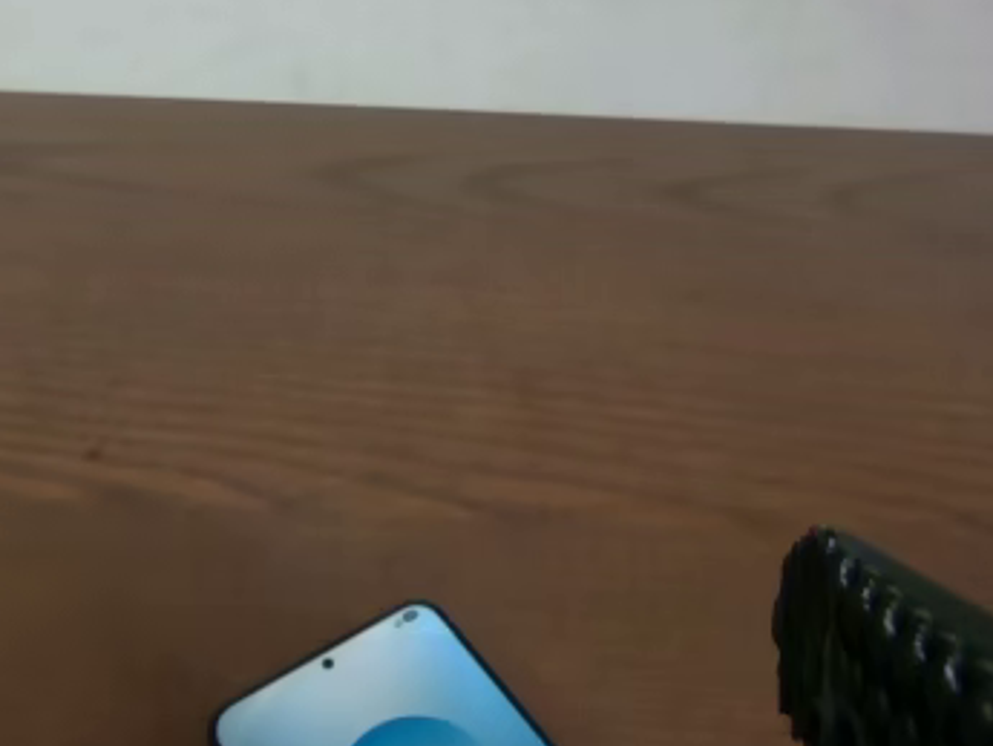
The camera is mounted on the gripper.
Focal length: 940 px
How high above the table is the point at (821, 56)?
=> about 0.047 metres
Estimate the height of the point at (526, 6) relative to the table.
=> about 0.071 metres
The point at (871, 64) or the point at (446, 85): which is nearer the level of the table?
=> the point at (446, 85)
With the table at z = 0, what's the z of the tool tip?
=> about 0.167 metres
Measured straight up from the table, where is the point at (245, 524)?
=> about 0.000 metres
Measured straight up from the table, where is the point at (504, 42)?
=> about 0.047 metres
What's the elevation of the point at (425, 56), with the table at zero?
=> about 0.036 metres
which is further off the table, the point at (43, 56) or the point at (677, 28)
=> the point at (677, 28)
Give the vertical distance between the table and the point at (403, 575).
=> about 0.000 metres
